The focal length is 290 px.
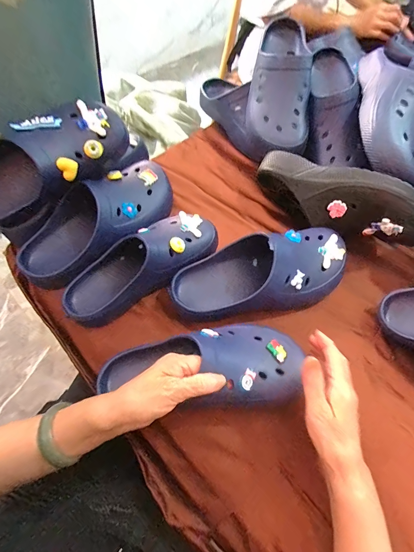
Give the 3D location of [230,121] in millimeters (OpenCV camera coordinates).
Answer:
(53, -344, 646)

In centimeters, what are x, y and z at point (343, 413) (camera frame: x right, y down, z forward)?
(14.3, 14.3, 30.2)

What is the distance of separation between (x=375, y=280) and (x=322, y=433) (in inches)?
11.97

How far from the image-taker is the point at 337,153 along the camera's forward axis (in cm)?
52.4

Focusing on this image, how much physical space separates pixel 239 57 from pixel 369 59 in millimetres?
698

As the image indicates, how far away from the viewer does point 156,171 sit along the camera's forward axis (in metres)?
0.529

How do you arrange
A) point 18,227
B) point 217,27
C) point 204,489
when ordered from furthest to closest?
point 217,27, point 18,227, point 204,489

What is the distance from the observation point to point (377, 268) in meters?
0.508

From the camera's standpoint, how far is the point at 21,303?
1.074 m

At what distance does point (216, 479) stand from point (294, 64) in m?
0.657

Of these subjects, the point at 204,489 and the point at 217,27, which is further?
the point at 217,27

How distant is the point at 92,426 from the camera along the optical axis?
0.295 metres

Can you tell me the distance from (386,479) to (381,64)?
0.646 meters

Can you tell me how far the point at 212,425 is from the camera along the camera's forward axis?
376mm

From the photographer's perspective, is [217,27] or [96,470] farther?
[217,27]

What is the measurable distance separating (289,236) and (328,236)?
0.240 ft

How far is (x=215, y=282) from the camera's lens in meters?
0.457

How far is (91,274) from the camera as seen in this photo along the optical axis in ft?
1.469

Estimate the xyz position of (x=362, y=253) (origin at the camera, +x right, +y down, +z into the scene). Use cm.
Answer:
(28.1, -4.1, 52.4)

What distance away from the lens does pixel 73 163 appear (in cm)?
41.3

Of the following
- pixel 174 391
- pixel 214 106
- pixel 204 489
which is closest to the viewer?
pixel 174 391

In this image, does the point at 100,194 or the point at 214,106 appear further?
the point at 214,106

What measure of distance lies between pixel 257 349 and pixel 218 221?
28.2 cm
